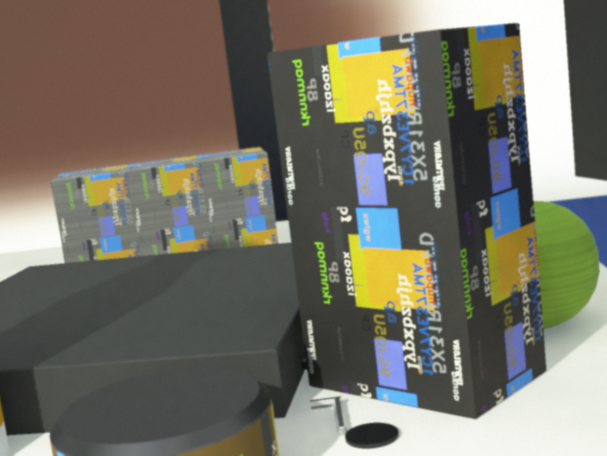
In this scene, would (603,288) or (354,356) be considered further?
(603,288)

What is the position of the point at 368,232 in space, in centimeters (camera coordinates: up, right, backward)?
(-0.2, 2.9, -40.1)

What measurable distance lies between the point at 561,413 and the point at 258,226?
393 millimetres

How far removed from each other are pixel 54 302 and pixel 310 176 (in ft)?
0.713

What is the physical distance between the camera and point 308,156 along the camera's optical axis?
0.416 m

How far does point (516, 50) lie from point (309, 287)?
145 millimetres

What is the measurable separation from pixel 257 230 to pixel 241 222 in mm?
15

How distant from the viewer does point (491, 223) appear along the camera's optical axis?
387 mm

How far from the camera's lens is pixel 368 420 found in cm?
39.8

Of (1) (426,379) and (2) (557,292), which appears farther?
(2) (557,292)

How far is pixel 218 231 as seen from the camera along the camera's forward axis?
73.3 cm

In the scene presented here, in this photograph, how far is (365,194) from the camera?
398mm

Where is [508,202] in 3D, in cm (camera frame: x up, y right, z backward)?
(1.1, 9.0, -39.6)

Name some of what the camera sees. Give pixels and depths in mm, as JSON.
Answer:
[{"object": "hex key", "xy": [337, 409], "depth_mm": 405}, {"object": "coin", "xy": [371, 435], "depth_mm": 376}, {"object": "box", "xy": [166, 206], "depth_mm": 724}]

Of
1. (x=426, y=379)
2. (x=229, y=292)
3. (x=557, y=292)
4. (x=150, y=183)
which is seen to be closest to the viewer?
(x=426, y=379)

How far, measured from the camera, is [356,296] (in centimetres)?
41.4

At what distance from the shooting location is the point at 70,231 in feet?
2.354

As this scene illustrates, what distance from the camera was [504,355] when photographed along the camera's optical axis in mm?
398
